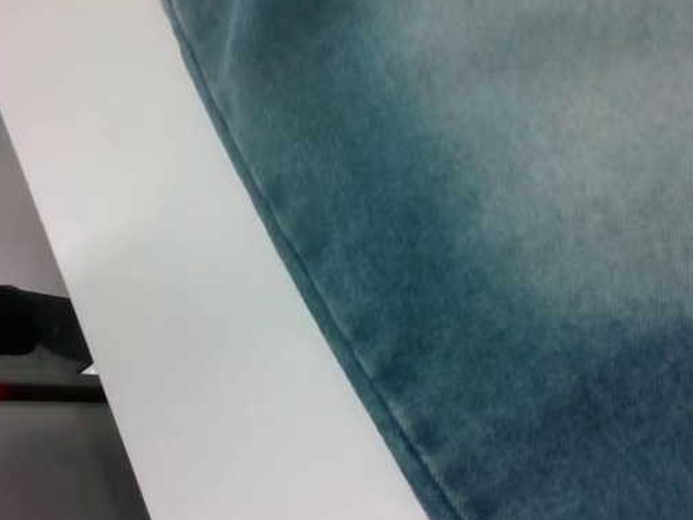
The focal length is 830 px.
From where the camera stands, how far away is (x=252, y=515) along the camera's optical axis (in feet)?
0.823

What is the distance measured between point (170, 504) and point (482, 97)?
157 mm

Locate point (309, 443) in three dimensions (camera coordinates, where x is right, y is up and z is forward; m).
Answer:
(-0.011, -0.054, 0.245)

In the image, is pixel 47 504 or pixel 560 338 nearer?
pixel 560 338

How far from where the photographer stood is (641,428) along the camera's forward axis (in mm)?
201

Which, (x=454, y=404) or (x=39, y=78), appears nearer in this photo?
(x=454, y=404)

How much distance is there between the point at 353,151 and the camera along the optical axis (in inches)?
9.73

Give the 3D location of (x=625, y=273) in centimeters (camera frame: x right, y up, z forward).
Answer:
(6.9, -0.3, 20.9)

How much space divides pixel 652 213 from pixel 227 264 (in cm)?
12.9

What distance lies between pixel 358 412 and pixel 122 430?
89 millimetres

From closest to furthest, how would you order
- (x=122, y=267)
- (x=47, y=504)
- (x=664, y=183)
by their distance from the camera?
1. (x=664, y=183)
2. (x=122, y=267)
3. (x=47, y=504)

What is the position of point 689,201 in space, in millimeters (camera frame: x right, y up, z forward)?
(83, 14, 205)

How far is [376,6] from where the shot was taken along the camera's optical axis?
252mm

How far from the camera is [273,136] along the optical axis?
259mm

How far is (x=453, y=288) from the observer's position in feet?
0.744

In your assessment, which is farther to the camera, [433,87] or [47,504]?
[47,504]

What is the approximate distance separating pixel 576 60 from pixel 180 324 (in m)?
0.146

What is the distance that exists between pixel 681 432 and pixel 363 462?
8.4 centimetres

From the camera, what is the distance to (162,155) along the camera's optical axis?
289 millimetres

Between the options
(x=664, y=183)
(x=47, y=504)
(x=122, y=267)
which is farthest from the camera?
(x=47, y=504)

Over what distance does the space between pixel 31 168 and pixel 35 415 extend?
0.343 m

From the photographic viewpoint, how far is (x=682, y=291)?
202mm

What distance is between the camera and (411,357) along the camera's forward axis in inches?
8.95
